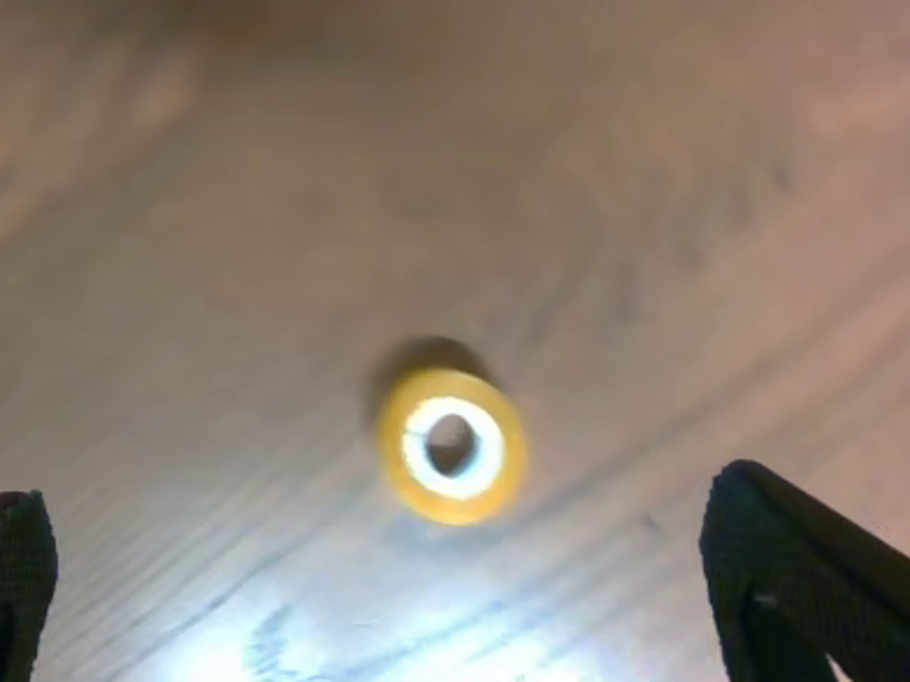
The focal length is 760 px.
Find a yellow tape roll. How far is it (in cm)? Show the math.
Pixel: (463, 495)
Edge pixels: (452, 369), (452, 523)
Size in pixels = 523 - 369 = 154 px
True size ≈ 5.7 cm
Distance = focal length · true size / size in pixels = 760 · 5.7 / 154 = 28.1 cm
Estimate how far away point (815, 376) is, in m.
0.31
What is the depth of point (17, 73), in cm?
29.3
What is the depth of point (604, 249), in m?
0.31
